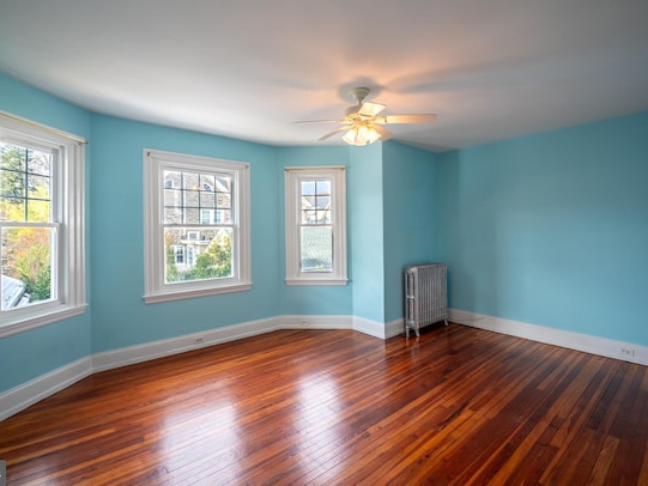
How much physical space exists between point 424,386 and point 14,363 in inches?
133

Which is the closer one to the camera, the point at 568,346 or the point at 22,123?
the point at 22,123

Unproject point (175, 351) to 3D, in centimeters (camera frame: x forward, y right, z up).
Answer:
(344, -173, -125)

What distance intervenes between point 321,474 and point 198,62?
2.75 metres

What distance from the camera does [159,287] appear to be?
3.36m

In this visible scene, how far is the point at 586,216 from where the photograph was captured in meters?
3.60

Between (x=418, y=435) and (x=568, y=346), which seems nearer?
(x=418, y=435)

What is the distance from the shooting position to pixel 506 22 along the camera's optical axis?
5.78 feet

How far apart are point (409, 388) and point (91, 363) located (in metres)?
3.10

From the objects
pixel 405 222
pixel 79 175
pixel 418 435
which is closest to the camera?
pixel 418 435

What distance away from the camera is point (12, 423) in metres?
2.14

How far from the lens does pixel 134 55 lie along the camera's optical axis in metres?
1.98

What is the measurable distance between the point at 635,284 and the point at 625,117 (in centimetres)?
174

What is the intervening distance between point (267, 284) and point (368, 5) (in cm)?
336

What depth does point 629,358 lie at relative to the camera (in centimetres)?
334

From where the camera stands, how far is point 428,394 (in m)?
2.64

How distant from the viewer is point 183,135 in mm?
3480

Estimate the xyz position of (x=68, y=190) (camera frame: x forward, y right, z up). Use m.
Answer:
(2.71, -2.37, 0.48)

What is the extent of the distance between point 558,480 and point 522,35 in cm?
257

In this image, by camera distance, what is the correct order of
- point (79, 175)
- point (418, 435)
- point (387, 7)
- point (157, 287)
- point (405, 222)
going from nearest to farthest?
point (387, 7), point (418, 435), point (79, 175), point (157, 287), point (405, 222)

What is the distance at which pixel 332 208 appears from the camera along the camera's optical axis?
14.3 ft

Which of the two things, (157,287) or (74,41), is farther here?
(157,287)

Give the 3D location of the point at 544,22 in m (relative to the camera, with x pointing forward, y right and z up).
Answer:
(1.78, 1.23, 1.24)
